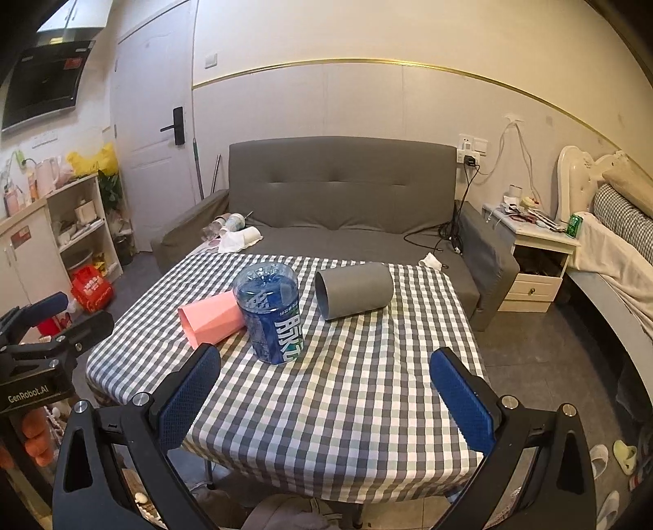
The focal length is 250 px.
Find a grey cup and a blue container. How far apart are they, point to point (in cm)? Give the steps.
Grey cup: pixel (353, 296), depth ~ 33.2 cm
Blue container: pixel (271, 311), depth ~ 24.5 cm
Gap in the image plane ~ 9.1 cm
Depth gap = 33.2 - 24.5 = 8.7 cm
Distance = sqrt(gap in the image plane**2 + depth gap**2) = sqrt(9.1**2 + 8.7**2) = 12.6 cm
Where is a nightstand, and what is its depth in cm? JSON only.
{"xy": [535, 253], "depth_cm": 99.7}
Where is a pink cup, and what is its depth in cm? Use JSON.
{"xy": [212, 319], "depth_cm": 28.5}
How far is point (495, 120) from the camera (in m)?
0.90
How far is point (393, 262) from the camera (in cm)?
90.9
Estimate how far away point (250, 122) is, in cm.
114.5
